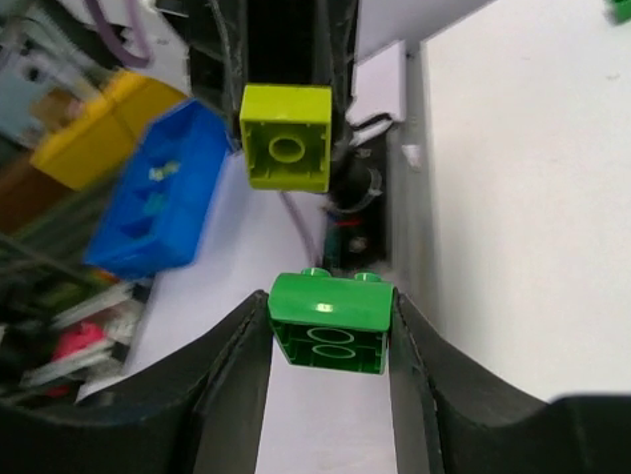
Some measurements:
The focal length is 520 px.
How far does the camera sit from pixel (485, 272)? 0.481 meters.
Measure the straight-line distance from pixel (71, 169) to pixel (485, 272). 3.920 meters.
What is the depth value of pixel (330, 329)? 0.134 meters.
Camera-to-pixel (266, 306) range? 0.134 meters.
Find the depth of pixel (357, 290). 0.132 meters.
So how far away from us is pixel (71, 169) in this picture? 3.867 meters.
What's the distance between pixel (357, 290) and pixel (93, 183)? 4.255 meters.
